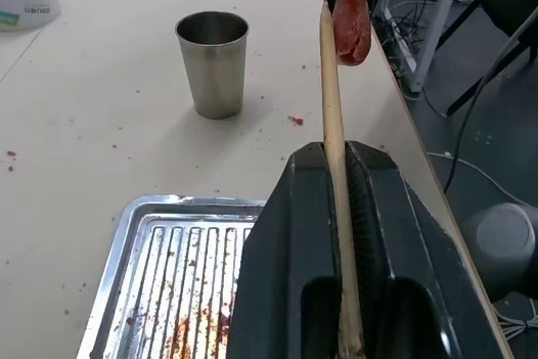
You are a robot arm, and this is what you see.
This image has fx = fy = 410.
[request] Does the grey metal cup have a width smaller than 1 inch?
[reply] nope
[request] For the tray at pixel (152, 261) to reach the grey metal cup, which vertical direction in the image does it need to move?
[reply] up
